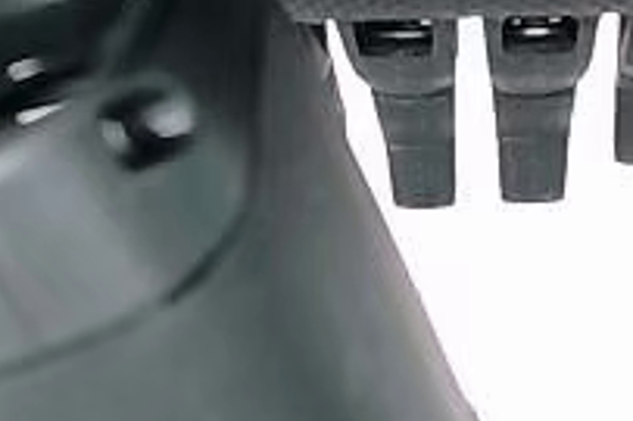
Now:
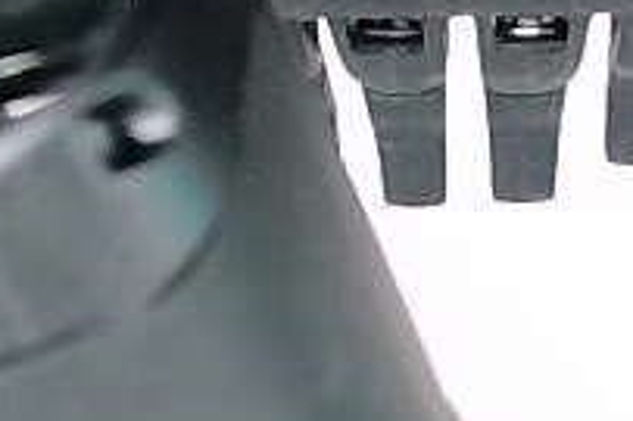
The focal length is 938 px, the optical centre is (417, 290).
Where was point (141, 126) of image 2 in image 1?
moved
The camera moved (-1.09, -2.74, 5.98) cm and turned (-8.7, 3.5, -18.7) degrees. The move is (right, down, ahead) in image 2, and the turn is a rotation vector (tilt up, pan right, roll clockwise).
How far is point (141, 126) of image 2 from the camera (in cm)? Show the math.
In image 1: it moved, so can't triangulate
Depth by eye ≈ 5.5 cm
